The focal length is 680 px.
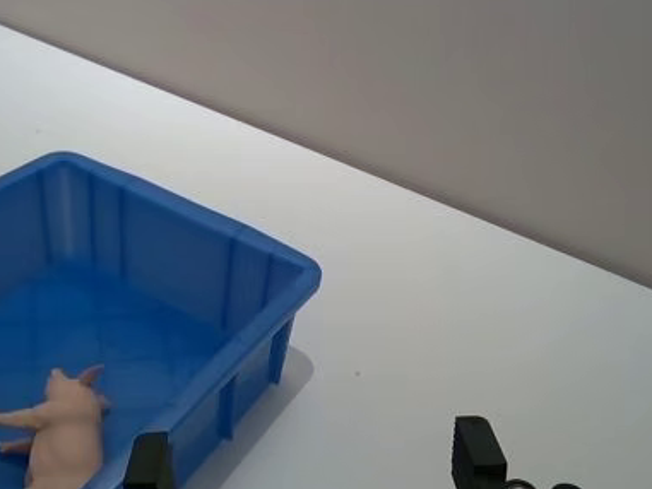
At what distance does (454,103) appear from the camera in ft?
1.74

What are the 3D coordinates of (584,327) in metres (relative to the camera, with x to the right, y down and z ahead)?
(0.174, 0.056, 0.461)

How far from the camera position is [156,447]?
0.16 meters

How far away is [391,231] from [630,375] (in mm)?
190

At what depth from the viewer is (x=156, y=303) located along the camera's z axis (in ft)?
1.31

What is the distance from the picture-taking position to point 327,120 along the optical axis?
1.930 feet

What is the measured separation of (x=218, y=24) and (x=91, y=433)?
41.4 centimetres

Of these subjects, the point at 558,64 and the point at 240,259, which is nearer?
the point at 240,259

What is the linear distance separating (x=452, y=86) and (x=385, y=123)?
65mm

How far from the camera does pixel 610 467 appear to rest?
0.36 m

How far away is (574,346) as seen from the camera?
442mm

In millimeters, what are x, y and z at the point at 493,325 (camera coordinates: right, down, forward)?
(109, 54, 445)

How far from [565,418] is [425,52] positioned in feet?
0.94

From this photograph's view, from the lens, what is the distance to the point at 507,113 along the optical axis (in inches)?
20.30

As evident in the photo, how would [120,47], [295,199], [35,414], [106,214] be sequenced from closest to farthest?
1. [35,414]
2. [106,214]
3. [295,199]
4. [120,47]

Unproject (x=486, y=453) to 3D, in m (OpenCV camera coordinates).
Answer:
(0.037, 0.049, 0.156)

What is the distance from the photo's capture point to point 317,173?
0.57m

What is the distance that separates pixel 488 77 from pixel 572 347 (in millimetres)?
207

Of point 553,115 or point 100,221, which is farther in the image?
point 553,115

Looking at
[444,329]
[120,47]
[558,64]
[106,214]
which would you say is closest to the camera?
[106,214]

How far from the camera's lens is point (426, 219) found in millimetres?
539

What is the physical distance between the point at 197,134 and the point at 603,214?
336 mm

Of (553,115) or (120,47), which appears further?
(120,47)
